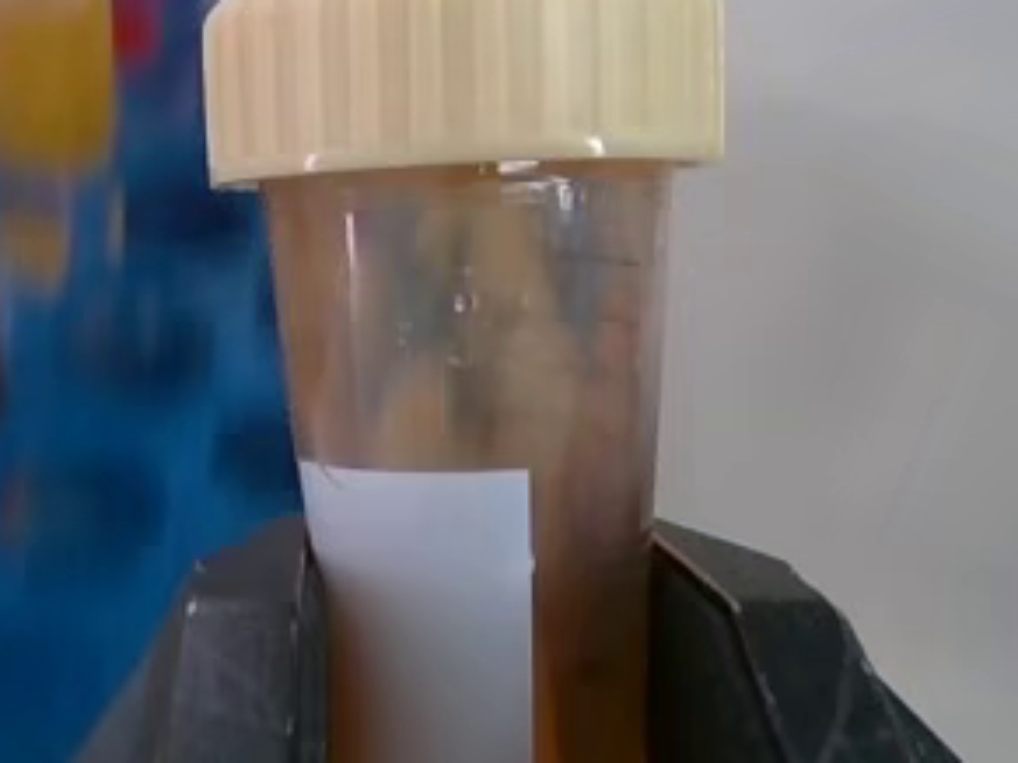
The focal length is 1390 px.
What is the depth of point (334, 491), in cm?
8.7
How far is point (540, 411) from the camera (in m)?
0.082
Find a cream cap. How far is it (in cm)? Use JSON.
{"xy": [495, 54], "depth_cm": 7.8}
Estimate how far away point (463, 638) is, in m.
0.084
